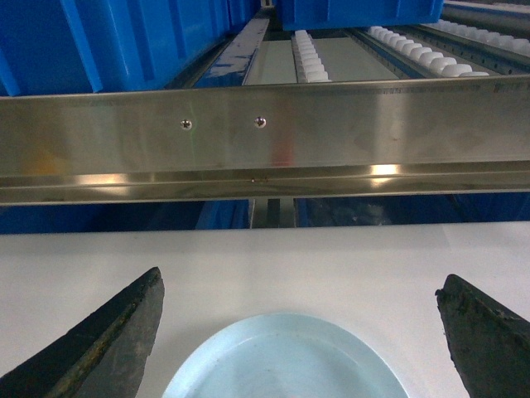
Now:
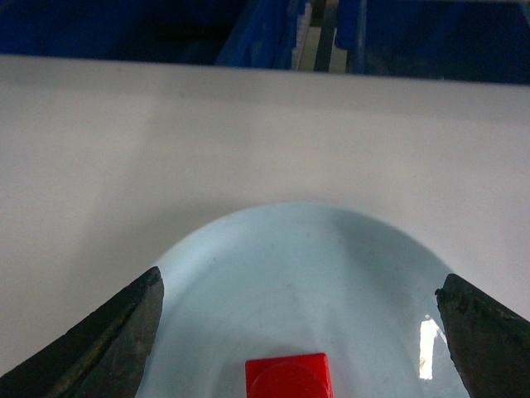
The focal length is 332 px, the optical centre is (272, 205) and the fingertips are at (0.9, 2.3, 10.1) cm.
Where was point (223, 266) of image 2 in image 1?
[224, 364]
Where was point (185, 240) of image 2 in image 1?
[198, 348]
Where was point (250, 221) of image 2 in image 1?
[239, 330]
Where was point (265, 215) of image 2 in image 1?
[248, 324]
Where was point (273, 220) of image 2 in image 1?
[254, 328]
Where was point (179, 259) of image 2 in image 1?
[194, 364]
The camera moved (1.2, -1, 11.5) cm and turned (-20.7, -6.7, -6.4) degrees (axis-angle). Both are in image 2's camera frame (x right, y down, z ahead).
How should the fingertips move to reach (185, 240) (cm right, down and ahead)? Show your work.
Same point in image 1: (198, 348)
Lens distortion: small
Without the rotation = (198, 348) rotated by (20.7, 6.7, 6.4) degrees = (235, 213)
Shift in x = 235 - 185 = 50 px
Pixels from centre = 235 - 272 = -37 px
Depth = (focal length × move right - pixels from centre × move ahead) / shift = (332 × 1.2 - (-37) × 11.5) / 50 = (398.4 - (-425.5)) / 50 = 823.9 / 50 = 16.5 cm
Right of the camera = (x - centre x) × depth / focal length = (185 - 272) × 16.5 / 332 = -4.3 cm
Down from the camera = (y - centre y) × depth / focal length = (240 - 205) × 16.5 / 332 = 1.7 cm
From the fingertips = (right, down, depth) - fingertips = (-4.3, 1.7, 16.5) - (0.9, 2.3, 10.1) = (-5.2, -0.6, 6.4) cm
Would closing now pinch that exact spot? no
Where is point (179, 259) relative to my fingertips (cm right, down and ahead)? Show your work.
Same point in image 1: (194, 364)
Lens distortion: small
Without the rotation = (194, 364) rotated by (20.7, 6.7, 6.4) degrees = (231, 225)
Shift in x = 231 - 179 = 52 px
Pixels from centre = 231 - 272 = -41 px
Depth = (focal length × move right - pixels from centre × move ahead) / shift = (332 × 1.2 - (-41) × 11.5) / 52 = (398.4 - (-471.5)) / 52 = 869.9 / 52 = 16.7 cm
Right of the camera = (x - centre x) × depth / focal length = (179 - 272) × 16.7 / 332 = -4.7 cm
Down from the camera = (y - centre y) × depth / focal length = (259 - 205) × 16.7 / 332 = 2.7 cm
From the fingertips = (right, down, depth) - fingertips = (-4.7, 2.7, 16.7) - (0.9, 2.3, 10.1) = (-5.6, 0.4, 6.6) cm
Would closing now pinch that exact spot? no
